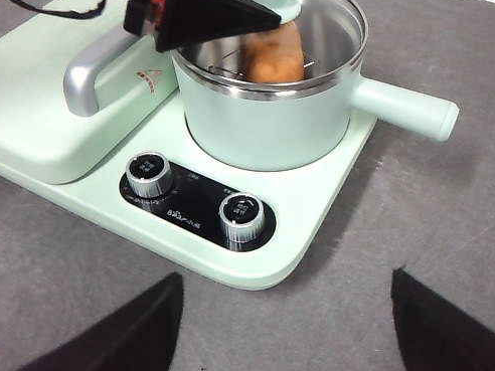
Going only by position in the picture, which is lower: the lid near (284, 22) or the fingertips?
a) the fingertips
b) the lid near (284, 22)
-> a
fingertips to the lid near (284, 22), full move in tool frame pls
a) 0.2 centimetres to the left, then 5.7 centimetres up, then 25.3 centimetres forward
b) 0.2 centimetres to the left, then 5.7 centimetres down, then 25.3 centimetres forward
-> a
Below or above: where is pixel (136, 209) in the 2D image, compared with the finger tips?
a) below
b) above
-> b
